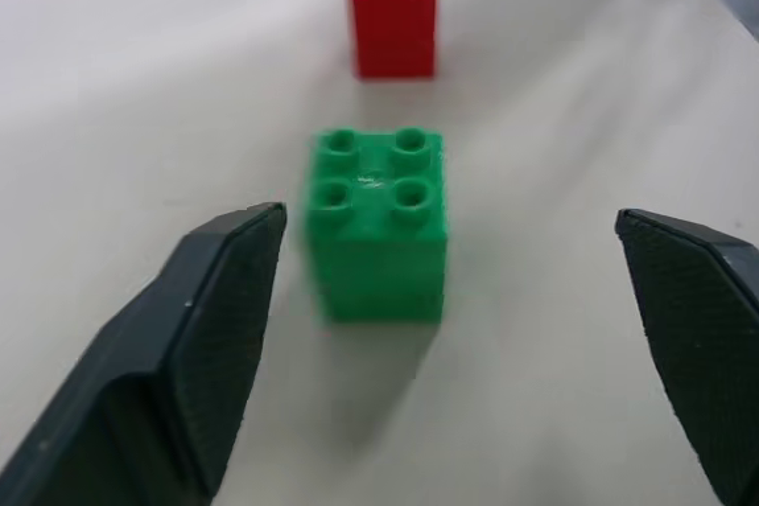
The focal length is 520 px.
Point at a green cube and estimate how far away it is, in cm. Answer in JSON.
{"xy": [380, 221], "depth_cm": 11.4}
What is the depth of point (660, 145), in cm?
17.6
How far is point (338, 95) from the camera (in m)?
0.201
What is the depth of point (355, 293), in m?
0.127
